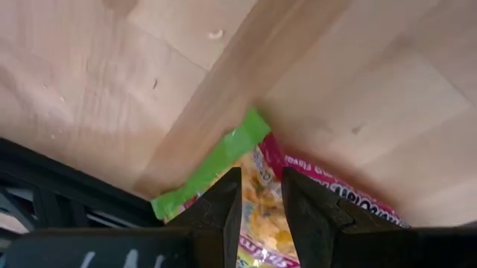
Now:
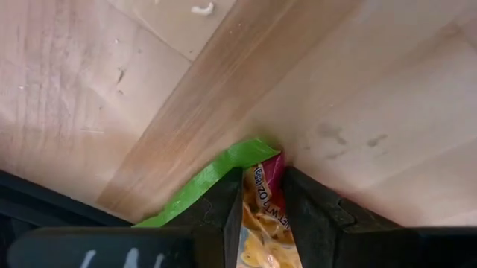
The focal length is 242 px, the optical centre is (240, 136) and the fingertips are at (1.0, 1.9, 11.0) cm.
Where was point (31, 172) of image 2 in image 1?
[83, 163]
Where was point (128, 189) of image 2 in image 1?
[156, 174]
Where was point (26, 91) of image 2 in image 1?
[84, 99]
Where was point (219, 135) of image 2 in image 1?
[232, 125]
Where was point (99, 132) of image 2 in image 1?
[137, 129]
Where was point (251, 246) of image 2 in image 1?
[255, 217]
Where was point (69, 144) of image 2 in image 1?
[113, 139]
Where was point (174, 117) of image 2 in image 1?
[196, 114]
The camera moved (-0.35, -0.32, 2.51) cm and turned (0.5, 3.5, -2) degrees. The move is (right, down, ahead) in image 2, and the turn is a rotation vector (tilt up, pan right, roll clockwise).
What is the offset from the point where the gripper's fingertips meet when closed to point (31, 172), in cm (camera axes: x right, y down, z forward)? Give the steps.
Match in image 1: (83, 163)
Lens distortion: small
With the camera's turn undone = (83, 163) rotated by (-0.5, -3.5, 2) degrees = (60, 160)
Parallax in x = 60 - 31 = 29 px
Pixels from centre = 60 - 240 = -180 px
Depth = (focal length * move right - pixels from centre * move ahead) / parallax = (242 * (-0.35) - (-180) * 2.51) / 29 = (-84.7 - (-451.8)) / 29 = 367.1 / 29 = 12.7 cm
Right of the camera = (x - centre x) * depth / focal length = (31 - 240) * 12.7 / 242 = -11.0 cm
Down from the camera = (y - centre y) * depth / focal length = (172 - 136) * 12.7 / 242 = 1.9 cm
From the fingertips = (right, down, depth) - fingertips = (-11.0, 1.9, 12.7) - (1.0, 1.9, 11.0) = (-12.0, 0.0, 1.7) cm
Between the fingers? no
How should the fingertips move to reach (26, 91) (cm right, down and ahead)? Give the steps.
Match in image 1: (84, 99)
Lens distortion: small
With the camera's turn undone = (84, 99) rotated by (-0.5, -3.5, 2) degrees = (64, 94)
Parallax in x = 64 - 26 = 38 px
Pixels from centre = 64 - 240 = -176 px
Depth = (focal length * move right - pixels from centre * move ahead) / parallax = (242 * (-0.35) - (-176) * 2.51) / 38 = (-84.7 - (-441.76)) / 38 = 357.06 / 38 = 9.4 cm
Right of the camera = (x - centre x) * depth / focal length = (26 - 240) * 9.4 / 242 = -8.3 cm
Down from the camera = (y - centre y) * depth / focal length = (91 - 136) * 9.4 / 242 = -1.7 cm
From the fingertips = (right, down, depth) - fingertips = (-8.3, -1.7, 9.4) - (1.0, 1.9, 11.0) = (-9.3, -3.6, -1.6) cm
Between the fingers? no
